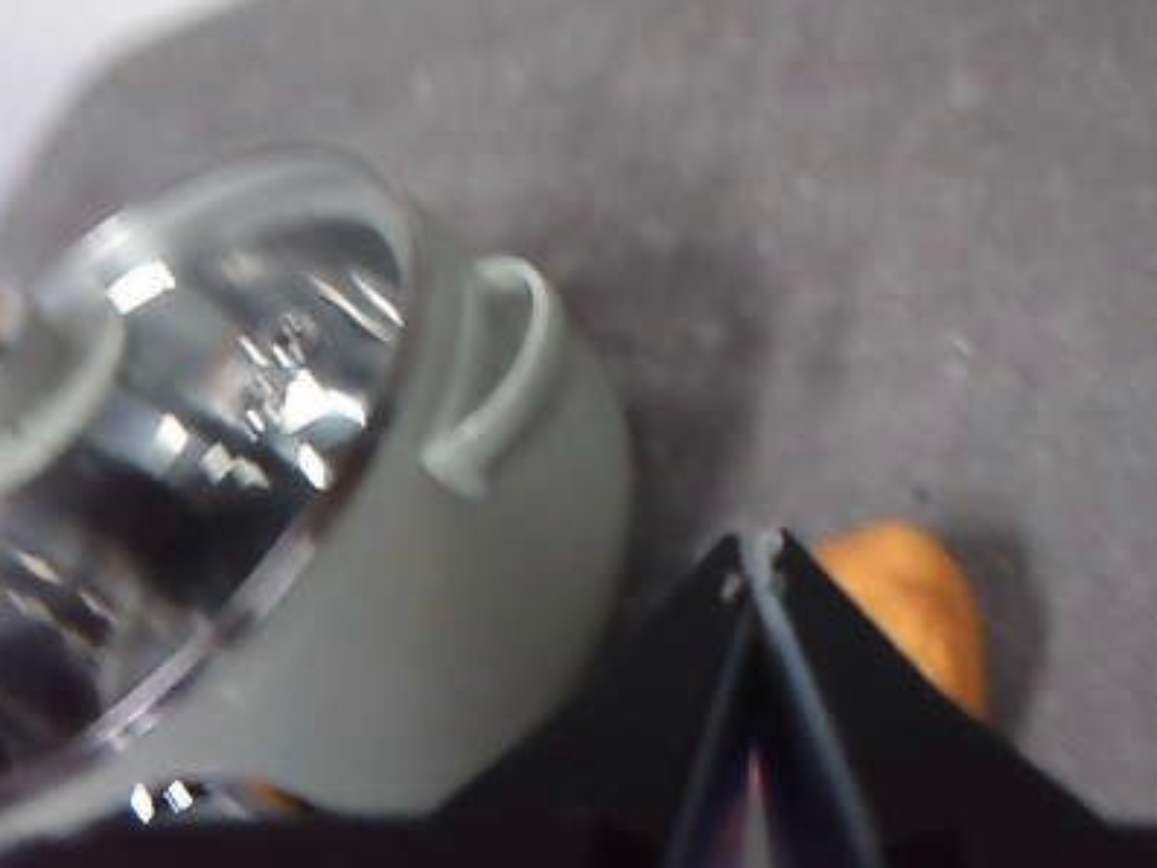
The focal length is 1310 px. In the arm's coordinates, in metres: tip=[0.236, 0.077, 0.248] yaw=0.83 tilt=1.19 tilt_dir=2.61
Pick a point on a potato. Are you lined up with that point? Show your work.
Potato: pixel (904, 610)
Spot straight below the gripper: below the image
Gap right in the image: about -0.048 m
Gap up in the image: about 0.108 m
Image right, in the arm's axes = (cos(yaw), sin(yaw)) = (cos(0.83), sin(0.83)) = (0.675, 0.738)
Image up, in the arm's axes = (-sin(yaw), cos(yaw)) = (-0.738, 0.675)
Move = gap right * image right + gap up * image up = -0.048 * (0.675, 0.738) + 0.108 * (-0.738, 0.675) = (-0.112, 0.037) m
Goal = tip + move = (0.236, 0.077) + (-0.112, 0.037) = (0.124, 0.114) m
Length of the move = sqrt((-0.112)^2 + 0.037^2) = 0.118 m
Lined up (within 0.02 m)? 0.118 >= 0.02, so no
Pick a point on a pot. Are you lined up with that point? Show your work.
Pot: pixel (243, 493)
Spot straight below the gripper: below the image
Gap right in the image: about -0.303 m
Gap up in the image: about 0.222 m
Image right, in the arm's axes = (cos(yaw), sin(yaw)) = (cos(0.83), sin(0.83)) = (0.675, 0.738)
Image up, in the arm's axes = (-sin(yaw), cos(yaw)) = (-0.738, 0.675)
Move = gap right * image right + gap up * image up = -0.303 * (0.675, 0.738) + 0.222 * (-0.738, 0.675) = (-0.368, -0.074) m
Goal = tip + move = (0.236, 0.077) + (-0.368, -0.074) = (-0.132, 0.003) m
Length of the move = sqrt((-0.368)^2 + (-0.074)^2) = 0.375 m
Lined up (within 0.02 m)? 0.375 >= 0.02, so no
